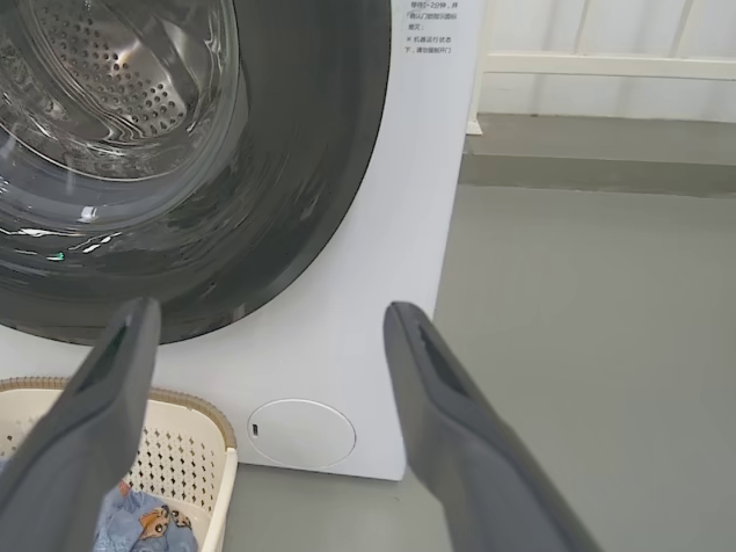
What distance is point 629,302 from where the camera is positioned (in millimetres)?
937

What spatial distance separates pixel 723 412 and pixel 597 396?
0.454 ft

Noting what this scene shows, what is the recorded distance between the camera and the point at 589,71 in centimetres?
121.9

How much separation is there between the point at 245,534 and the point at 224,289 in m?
0.284

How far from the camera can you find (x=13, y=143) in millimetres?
427

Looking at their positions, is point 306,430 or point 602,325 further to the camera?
point 602,325

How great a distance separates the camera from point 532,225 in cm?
110.4

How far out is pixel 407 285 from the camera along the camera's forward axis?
18.46 inches

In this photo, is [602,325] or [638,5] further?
[638,5]

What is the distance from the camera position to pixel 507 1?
1.146 metres

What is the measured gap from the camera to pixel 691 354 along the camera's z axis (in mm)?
853

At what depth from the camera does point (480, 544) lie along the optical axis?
0.248ft

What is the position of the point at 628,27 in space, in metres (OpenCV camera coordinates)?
(0.505, -0.489, 1.197)

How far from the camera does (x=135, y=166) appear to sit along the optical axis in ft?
1.455

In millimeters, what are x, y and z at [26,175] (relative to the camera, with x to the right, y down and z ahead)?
(-283, -82, 430)

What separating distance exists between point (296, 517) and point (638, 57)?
3.571 ft

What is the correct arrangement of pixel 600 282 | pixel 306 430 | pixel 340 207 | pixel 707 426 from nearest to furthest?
pixel 340 207, pixel 306 430, pixel 707 426, pixel 600 282

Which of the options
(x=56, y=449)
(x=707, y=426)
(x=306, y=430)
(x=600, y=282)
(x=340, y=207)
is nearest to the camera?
(x=56, y=449)

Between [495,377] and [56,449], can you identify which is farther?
[495,377]

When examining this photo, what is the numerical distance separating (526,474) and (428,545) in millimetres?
562

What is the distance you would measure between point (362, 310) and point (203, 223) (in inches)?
5.93

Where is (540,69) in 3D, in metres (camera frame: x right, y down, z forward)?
(0.341, -0.417, 1.209)

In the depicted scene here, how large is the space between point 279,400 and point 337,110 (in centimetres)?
30.3
